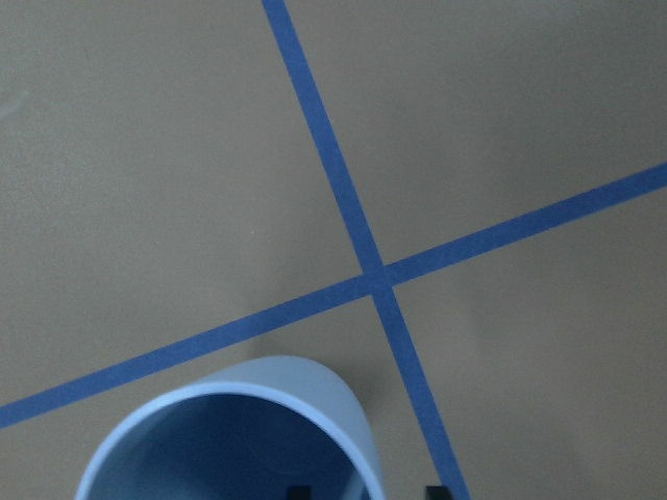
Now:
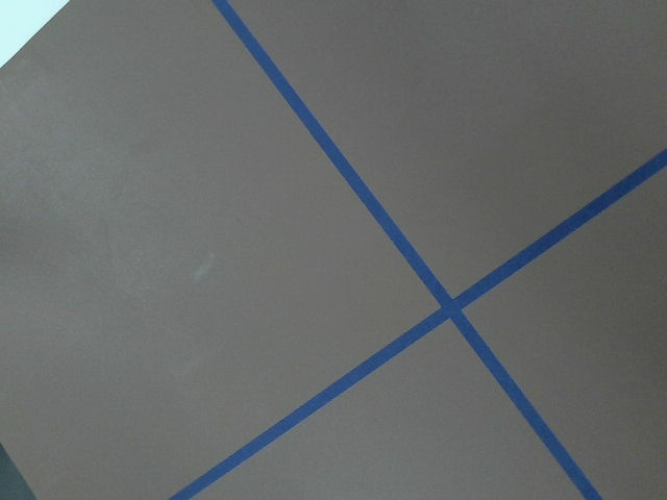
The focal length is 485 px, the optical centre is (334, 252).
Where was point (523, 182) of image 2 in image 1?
[545, 114]
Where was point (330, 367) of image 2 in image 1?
[160, 324]
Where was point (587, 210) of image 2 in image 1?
[629, 185]
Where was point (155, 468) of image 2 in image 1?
out of view
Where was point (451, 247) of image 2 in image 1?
[406, 184]
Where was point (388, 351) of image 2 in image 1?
[258, 323]
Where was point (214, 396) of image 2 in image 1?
out of view
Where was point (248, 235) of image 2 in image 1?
[93, 78]
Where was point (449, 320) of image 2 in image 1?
[370, 297]
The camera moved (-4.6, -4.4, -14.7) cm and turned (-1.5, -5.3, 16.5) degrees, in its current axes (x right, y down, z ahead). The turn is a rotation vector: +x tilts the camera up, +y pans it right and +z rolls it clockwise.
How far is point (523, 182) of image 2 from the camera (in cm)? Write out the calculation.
Same point in image 1: (545, 114)
Lens distortion: small
Corrected for the turn = (545, 114) rotated by (1.5, 5.3, -16.5) degrees = (549, 30)
Parallax in y = 30 - 182 = -152 px
Pixels from centre = 30 - 252 = -222 px
Depth = (focal length * move down - pixels from centre * move ahead) / parallax = (485 * (-4.4) - (-222) * (-14.7)) / (-152) = (-2134 - 3263.4) / (-152) = -5397.4 / (-152) = 35.5 cm
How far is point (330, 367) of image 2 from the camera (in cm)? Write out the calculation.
Same point in image 1: (160, 324)
Lens distortion: small
Corrected for the turn = (160, 324) rotated by (1.5, 5.3, -16.5) degrees = (234, 348)
Parallax in x = 234 - 330 = -96 px
Pixels from centre = 234 - 334 = -100 px
Depth = (focal length * move right - pixels from centre * move ahead) / parallax = (485 * (-4.6) - (-100) * (-14.7)) / (-96) = (-2231 - 1470) / (-96) = -3701 / (-96) = 38.6 cm
